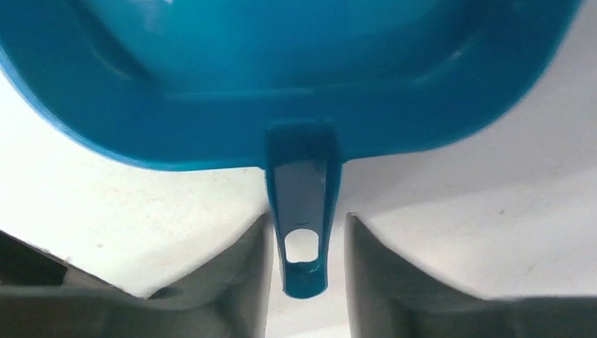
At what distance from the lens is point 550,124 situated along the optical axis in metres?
0.128

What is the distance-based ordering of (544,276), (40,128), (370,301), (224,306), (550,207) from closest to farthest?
1. (224,306)
2. (370,301)
3. (40,128)
4. (550,207)
5. (544,276)

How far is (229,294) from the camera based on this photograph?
74mm

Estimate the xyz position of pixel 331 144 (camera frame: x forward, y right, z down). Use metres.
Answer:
(0.097, 0.009, -0.007)

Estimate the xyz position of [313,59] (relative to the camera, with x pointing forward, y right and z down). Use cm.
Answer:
(10.1, 0.4, -3.0)

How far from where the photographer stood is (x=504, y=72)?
0.298 ft

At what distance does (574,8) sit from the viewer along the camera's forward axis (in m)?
0.081

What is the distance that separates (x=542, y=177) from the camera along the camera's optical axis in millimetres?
150

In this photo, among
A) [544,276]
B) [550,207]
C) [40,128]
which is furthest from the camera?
[544,276]

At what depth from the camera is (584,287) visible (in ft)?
0.817

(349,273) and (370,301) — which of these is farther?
(349,273)

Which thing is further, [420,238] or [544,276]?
[544,276]

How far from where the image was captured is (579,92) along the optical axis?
4.65 inches

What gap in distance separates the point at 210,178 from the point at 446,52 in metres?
0.088

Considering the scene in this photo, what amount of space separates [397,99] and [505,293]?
0.209 m

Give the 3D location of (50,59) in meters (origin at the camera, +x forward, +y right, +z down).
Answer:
(0.077, -0.052, -0.023)

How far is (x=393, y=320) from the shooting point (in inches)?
2.53

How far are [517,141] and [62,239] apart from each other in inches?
7.31

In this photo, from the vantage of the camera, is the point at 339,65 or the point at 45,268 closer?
the point at 339,65

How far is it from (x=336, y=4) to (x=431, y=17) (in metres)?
0.026

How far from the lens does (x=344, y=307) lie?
0.758 feet

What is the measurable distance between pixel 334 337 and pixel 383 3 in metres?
0.247

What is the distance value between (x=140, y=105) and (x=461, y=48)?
88mm
